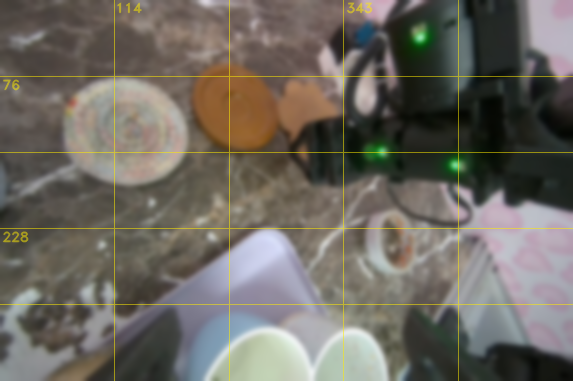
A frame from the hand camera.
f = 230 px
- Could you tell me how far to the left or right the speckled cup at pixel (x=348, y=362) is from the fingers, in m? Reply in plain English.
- That's 0.064 meters to the right.
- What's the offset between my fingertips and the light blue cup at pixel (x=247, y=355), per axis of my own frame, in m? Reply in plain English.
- Head 0.043 meters to the left, 0.170 meters down and 0.085 meters forward.
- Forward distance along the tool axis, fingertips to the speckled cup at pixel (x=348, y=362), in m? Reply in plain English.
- 0.083 meters or so.
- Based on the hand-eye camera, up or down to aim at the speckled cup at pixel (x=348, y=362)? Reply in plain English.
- It has to go down to point at the speckled cup at pixel (x=348, y=362).
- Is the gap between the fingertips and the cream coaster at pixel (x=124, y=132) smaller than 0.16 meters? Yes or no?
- No.
